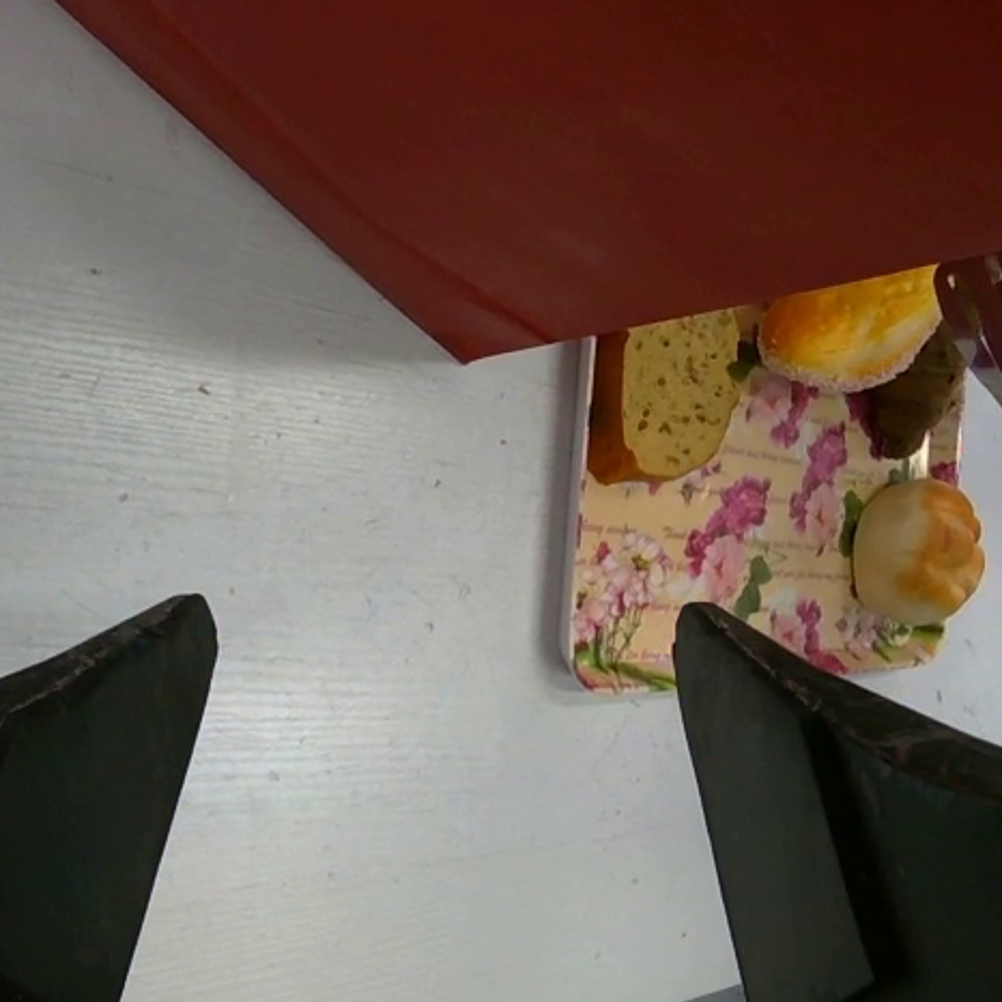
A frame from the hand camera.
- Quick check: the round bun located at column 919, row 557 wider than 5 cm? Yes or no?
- yes
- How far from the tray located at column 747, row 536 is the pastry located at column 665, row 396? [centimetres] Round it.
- 11 cm
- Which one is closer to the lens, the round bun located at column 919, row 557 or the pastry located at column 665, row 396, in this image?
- the pastry
